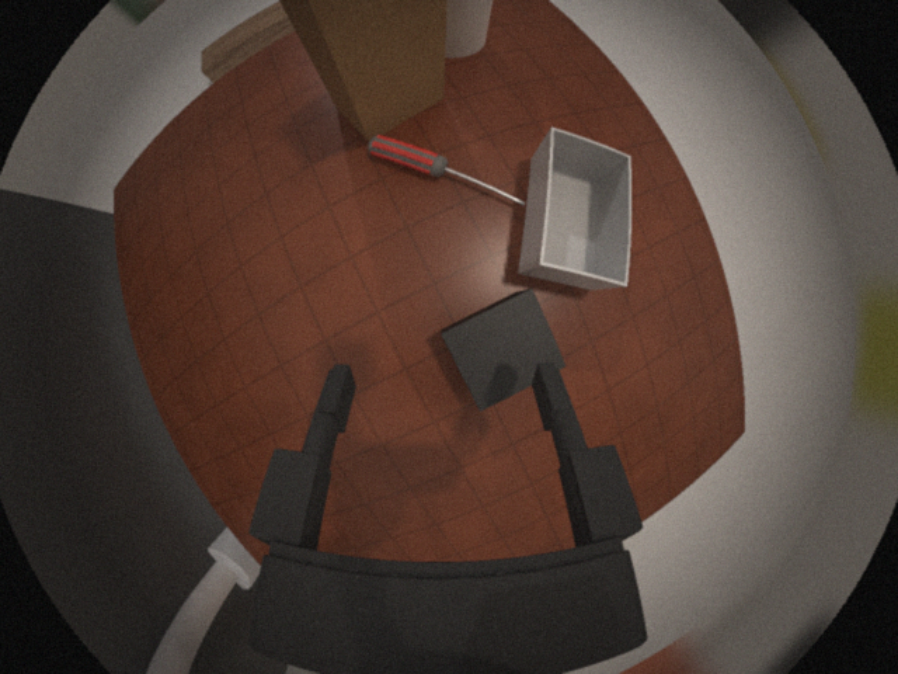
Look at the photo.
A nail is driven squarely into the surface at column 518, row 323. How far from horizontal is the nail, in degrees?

90 deg

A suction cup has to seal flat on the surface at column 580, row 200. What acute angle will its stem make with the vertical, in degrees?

0 deg

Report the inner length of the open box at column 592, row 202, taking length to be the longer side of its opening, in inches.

4.4 inches

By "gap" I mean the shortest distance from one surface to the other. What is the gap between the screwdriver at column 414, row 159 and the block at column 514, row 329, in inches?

2.9 inches

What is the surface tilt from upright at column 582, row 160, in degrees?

0 deg

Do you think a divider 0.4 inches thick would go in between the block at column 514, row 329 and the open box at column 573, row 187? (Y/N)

Y

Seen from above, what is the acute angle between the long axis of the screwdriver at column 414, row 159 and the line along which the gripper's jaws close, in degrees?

25 deg

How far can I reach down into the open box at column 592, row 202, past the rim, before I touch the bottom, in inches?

2.2 inches

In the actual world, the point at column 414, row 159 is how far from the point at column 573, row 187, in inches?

5.8 inches

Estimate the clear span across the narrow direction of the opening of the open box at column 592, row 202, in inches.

2.7 inches

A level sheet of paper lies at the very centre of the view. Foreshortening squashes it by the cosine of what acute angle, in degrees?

6 deg

